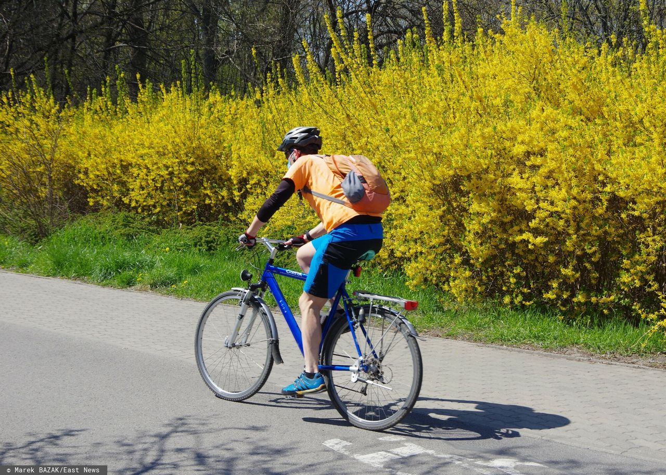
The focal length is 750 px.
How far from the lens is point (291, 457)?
4.33 meters

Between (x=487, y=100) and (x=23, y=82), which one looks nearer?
(x=487, y=100)

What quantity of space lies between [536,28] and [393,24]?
1237 centimetres

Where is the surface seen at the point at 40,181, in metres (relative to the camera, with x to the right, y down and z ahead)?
(-6.01, -1.15, 15.38)

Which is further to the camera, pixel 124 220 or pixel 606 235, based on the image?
pixel 124 220

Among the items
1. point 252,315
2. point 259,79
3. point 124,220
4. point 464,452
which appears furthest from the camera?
point 259,79

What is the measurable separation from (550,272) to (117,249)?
25.2 ft

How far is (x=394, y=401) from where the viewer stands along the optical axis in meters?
4.74

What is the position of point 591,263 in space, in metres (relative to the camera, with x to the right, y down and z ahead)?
(2.53, 0.26, 7.34)

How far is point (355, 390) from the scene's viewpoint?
4.95m

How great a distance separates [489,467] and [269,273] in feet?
7.06

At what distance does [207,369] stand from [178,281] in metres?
5.41

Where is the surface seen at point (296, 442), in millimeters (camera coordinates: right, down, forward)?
(-226, 1262, 4613)

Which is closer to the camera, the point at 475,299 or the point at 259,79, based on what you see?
the point at 475,299

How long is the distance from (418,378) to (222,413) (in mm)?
1504

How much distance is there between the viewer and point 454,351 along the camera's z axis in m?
7.02

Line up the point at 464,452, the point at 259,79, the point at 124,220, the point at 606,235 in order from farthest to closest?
1. the point at 259,79
2. the point at 124,220
3. the point at 606,235
4. the point at 464,452

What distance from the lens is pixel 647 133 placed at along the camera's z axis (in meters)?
6.69

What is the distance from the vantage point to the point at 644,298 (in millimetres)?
7203

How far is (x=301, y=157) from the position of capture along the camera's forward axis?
502 cm

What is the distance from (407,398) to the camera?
466 centimetres

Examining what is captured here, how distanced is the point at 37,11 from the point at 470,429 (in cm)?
2090

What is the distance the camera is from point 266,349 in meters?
5.35
